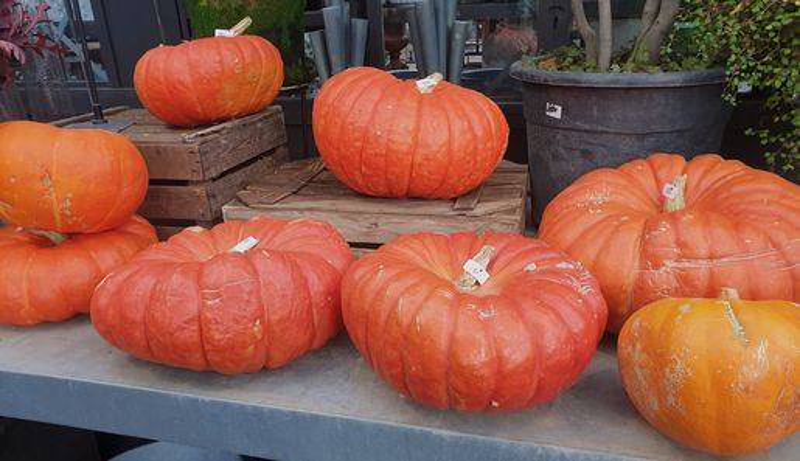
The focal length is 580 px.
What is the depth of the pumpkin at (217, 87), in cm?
149.8
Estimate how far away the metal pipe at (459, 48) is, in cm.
191.9
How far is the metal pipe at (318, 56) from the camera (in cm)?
207.0
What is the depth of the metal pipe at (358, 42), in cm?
205.1
